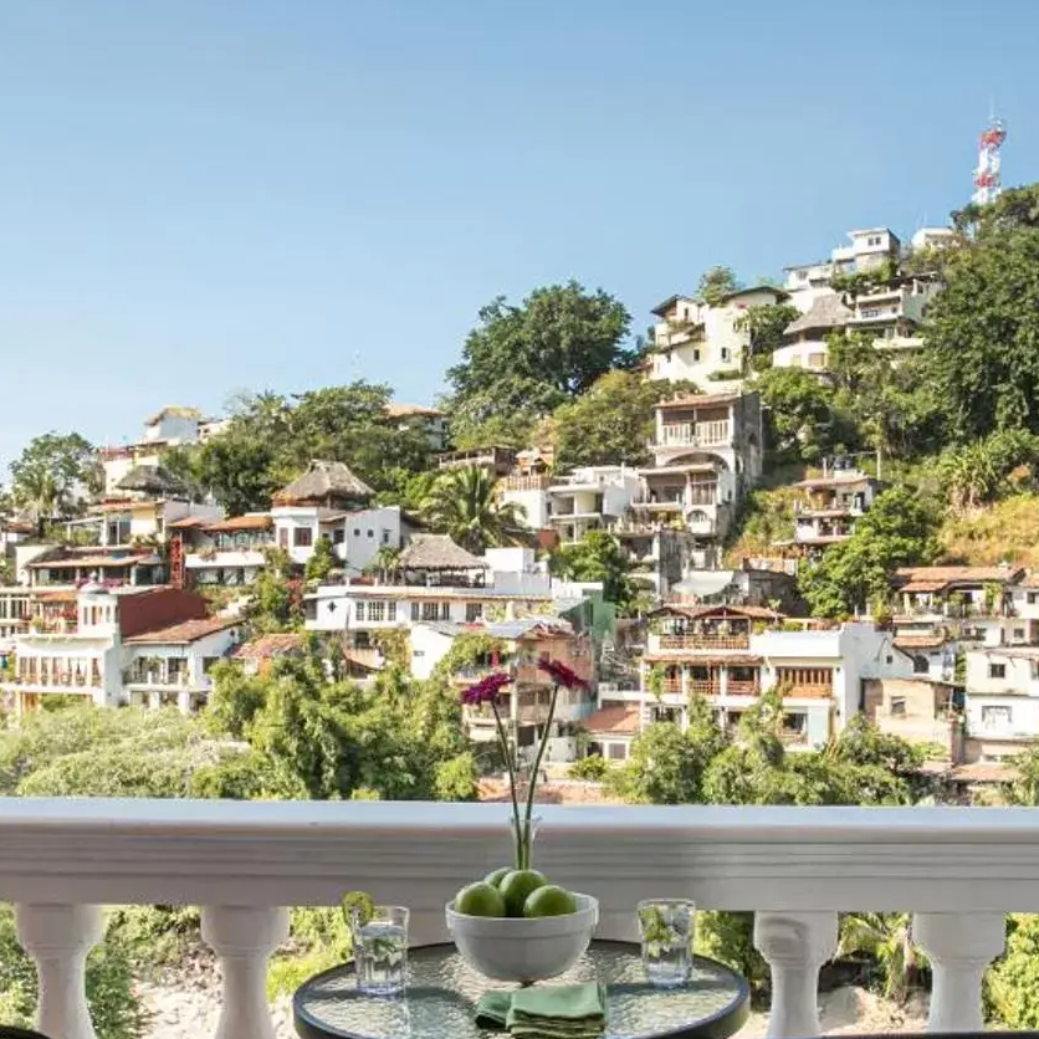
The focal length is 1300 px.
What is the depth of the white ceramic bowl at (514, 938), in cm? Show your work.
Edges: (450, 938), (599, 916)
Real size ≈ 18.0 cm
Apparent size = √((599 − 450)² + (938 − 916)²) = 151 px
Depth = focal length × real size ÷ apparent size = 1300 × 18.0 ÷ 151 = 155.0 cm
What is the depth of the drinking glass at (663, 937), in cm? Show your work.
Edges: (667, 900), (667, 986)
Real size ≈ 11.0 cm
Apparent size = 986 − 900 = 86 px
Depth = focal length × real size ÷ apparent size = 1300 × 11.0 ÷ 86 = 166.3 cm
